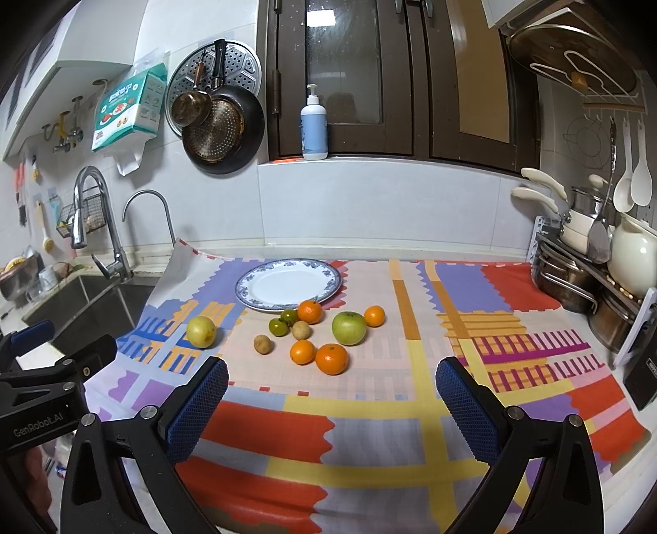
**Image-space vertical direction needed to move the soap bottle onto the green fruit at 279,329: up or down?
(A) up
(B) down**
B

**Is the apple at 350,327 narrower than a width of 0.02 m?
(A) No
(B) Yes**
A

**On the screen, to get to the plate at 274,286, which vertical direction does the soap bottle need to take?
(A) down
(B) up**
A

